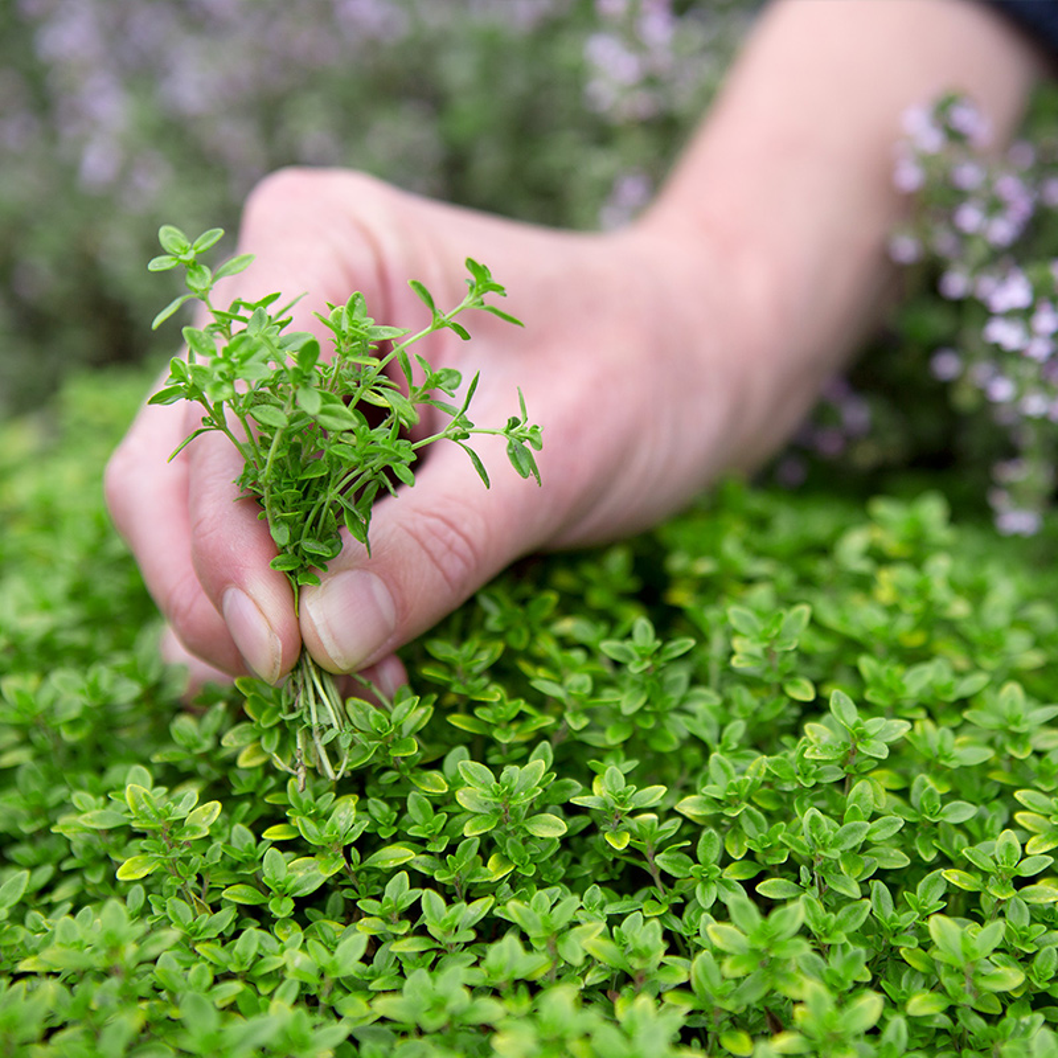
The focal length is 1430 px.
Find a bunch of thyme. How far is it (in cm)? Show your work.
Position in the image: (319, 435)
Endpoints: (220, 229), (343, 773)
Size in the image = √((343 − 220)² + (773 − 229)²) = 558 px
True size ≈ 9.2 cm
Depth = focal length × true size / size in the image = 1430 × 9.2 / 558 = 23.6 cm
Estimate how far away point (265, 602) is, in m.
0.247
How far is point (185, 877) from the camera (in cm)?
24.1
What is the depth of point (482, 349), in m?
0.309
